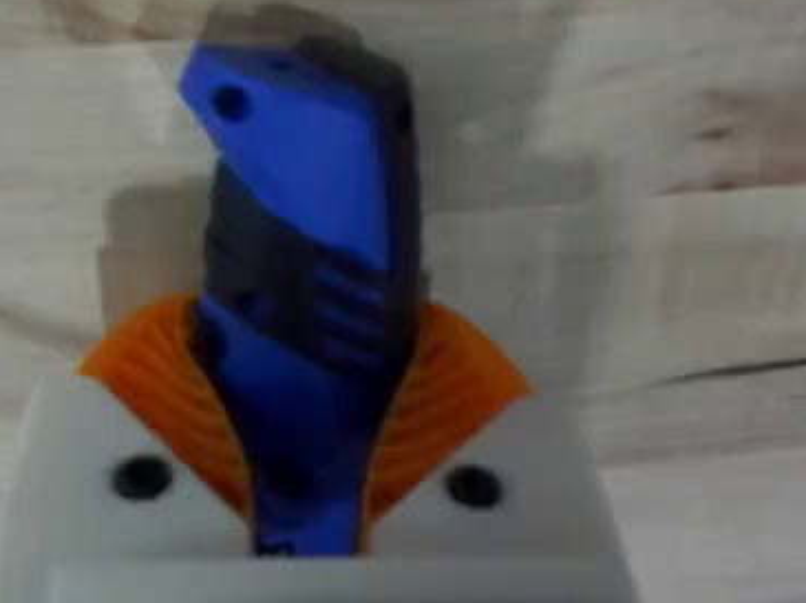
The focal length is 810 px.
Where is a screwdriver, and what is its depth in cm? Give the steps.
Pixel: (301, 168)
Opposite edges: (199, 301), (419, 288)
Size in the image = sqrt((419 - 199)^2 + (301 - 288)^2) = 220 px
Physical size ≈ 5.0 cm
Distance from the camera = focal length * physical size / size in the image = 810 * 5.0 / 220 = 18.4 cm
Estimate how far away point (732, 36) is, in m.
0.179
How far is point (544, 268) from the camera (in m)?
0.204
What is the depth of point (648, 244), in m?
0.204
